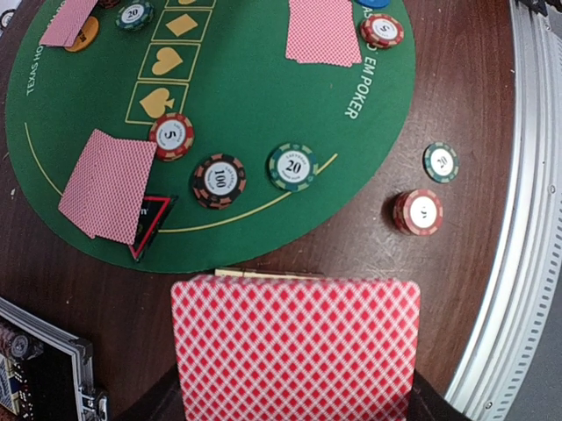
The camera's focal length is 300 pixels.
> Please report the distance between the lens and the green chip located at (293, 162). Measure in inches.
9.4
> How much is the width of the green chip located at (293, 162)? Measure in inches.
1.6
